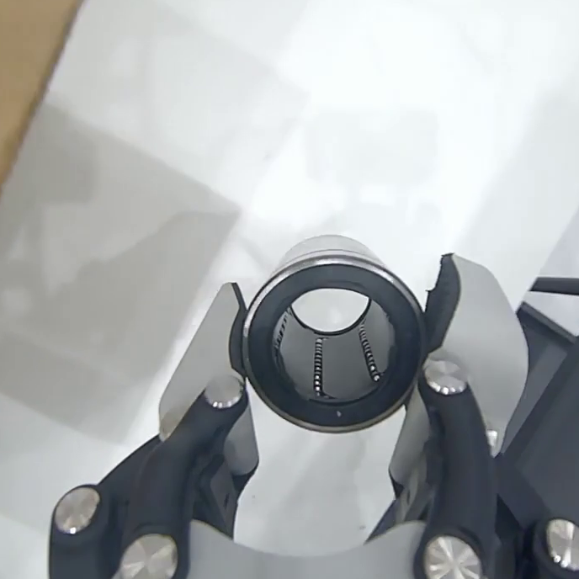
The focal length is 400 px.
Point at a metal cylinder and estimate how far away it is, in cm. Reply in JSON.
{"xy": [360, 368], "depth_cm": 12.0}
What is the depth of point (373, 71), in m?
0.21
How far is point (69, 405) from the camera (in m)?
0.22
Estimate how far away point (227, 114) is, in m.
0.21
